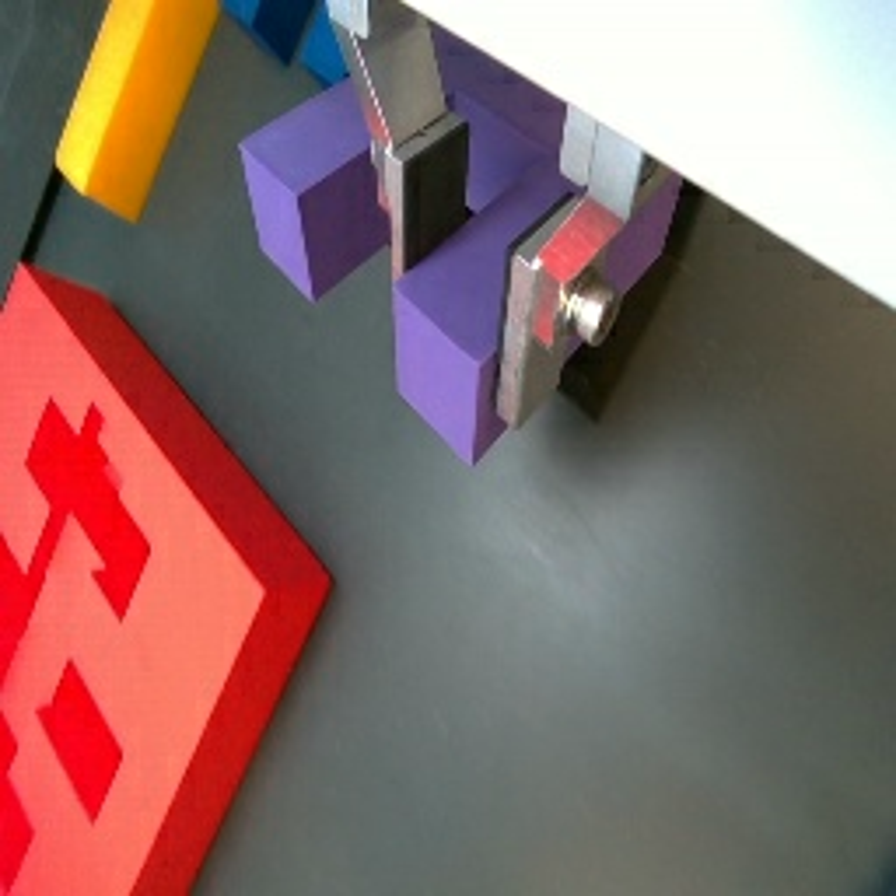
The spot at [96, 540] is 39 millimetres above the work surface.
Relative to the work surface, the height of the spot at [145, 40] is 34 millimetres.
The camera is 236 millimetres above the work surface.
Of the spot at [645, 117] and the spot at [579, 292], the spot at [645, 117] is higher.
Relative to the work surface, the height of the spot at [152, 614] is 53 millimetres.
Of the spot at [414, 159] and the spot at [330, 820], the spot at [330, 820] is lower.
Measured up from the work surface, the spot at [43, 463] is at 43 millimetres.
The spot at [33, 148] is 18 millimetres above the work surface.
